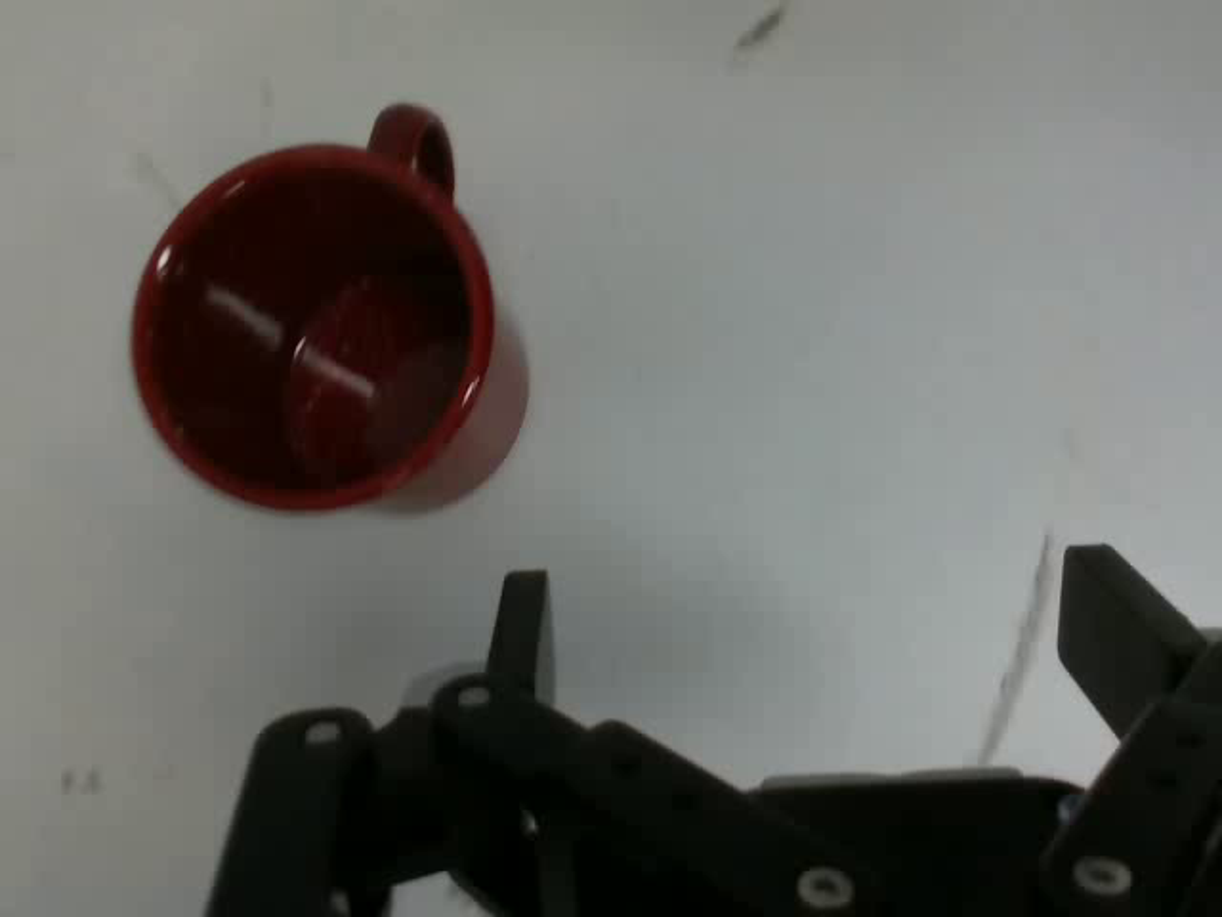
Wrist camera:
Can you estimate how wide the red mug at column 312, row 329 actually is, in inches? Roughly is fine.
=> 4 in
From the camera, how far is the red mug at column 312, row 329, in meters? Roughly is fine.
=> 0.39 m
